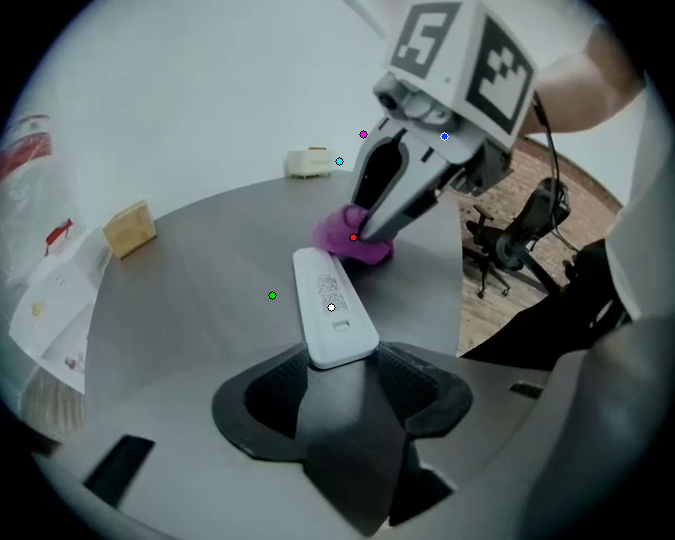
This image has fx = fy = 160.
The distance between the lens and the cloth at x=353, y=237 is 148 mm.
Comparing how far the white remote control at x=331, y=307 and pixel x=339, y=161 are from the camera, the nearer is the white remote control at x=331, y=307.
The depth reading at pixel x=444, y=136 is 70 mm.
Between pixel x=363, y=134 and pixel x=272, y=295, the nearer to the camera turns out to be pixel x=272, y=295.
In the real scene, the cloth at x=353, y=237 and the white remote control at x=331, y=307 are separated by 72 mm, point to point.
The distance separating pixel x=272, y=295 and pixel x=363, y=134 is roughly 1456 mm.
